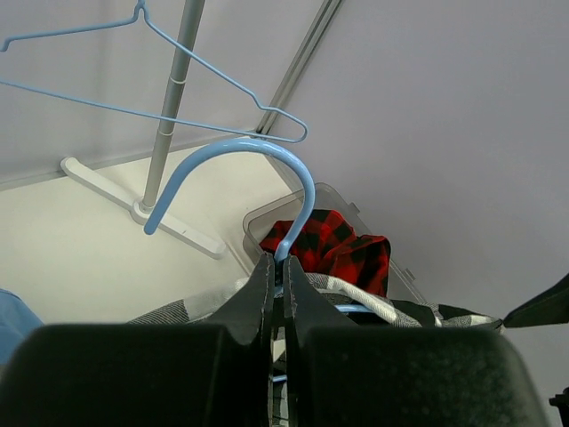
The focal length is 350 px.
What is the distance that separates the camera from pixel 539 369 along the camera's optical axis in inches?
28.76

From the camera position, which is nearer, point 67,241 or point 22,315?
point 22,315

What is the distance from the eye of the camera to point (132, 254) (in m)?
0.67

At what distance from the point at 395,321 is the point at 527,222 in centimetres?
62.7

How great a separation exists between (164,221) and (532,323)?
638mm

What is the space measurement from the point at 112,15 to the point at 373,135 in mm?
574

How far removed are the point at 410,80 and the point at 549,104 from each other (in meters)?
0.26

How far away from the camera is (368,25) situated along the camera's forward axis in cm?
75.2

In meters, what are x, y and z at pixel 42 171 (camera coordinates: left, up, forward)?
(0.481, 0.090, 0.677)

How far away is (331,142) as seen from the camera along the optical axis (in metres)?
0.92

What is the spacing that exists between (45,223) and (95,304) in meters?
0.18

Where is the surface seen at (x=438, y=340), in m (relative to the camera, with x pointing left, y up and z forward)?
(-0.015, -0.012, 0.034)

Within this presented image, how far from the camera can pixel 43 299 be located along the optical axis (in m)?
0.56

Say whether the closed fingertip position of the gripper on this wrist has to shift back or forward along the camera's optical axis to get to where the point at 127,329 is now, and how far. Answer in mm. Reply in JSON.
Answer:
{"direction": "back", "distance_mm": 115}

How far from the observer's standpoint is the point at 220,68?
753 mm

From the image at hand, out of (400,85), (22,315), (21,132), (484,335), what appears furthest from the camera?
(400,85)

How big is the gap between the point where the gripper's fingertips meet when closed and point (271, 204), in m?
0.64

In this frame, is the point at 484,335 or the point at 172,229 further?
the point at 172,229

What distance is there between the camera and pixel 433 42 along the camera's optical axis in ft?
2.21

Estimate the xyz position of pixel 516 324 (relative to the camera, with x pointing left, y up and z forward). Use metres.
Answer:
(-0.166, -0.077, 0.247)

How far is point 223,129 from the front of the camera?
90.1cm

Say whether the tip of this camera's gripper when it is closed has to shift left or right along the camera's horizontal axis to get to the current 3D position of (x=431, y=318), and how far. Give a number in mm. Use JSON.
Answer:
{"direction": "right", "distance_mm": 97}

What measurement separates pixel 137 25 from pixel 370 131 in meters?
0.53

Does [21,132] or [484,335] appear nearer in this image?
[484,335]

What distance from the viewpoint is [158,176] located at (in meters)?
0.62

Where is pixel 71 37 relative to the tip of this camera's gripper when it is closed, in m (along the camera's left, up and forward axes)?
(0.316, 0.285, 0.359)

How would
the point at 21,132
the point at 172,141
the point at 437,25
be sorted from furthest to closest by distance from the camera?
the point at 172,141 → the point at 437,25 → the point at 21,132
